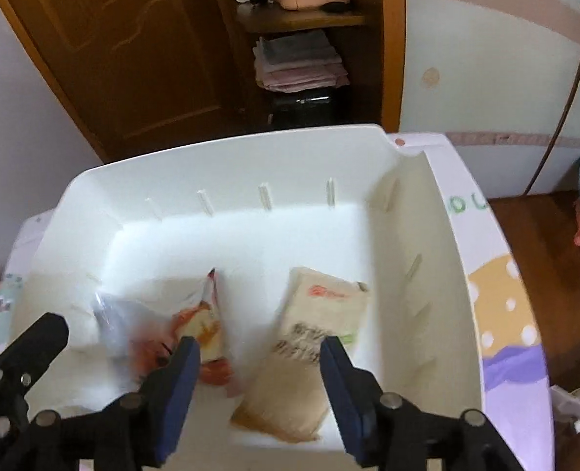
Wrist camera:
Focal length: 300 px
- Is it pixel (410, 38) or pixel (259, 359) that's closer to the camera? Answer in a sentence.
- Checking pixel (410, 38) against pixel (259, 359), the one with less depth is pixel (259, 359).
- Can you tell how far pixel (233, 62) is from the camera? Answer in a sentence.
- Pixel (233, 62) sits 1112mm from the camera.
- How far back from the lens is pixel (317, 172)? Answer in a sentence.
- The depth at pixel (317, 172) is 249mm.
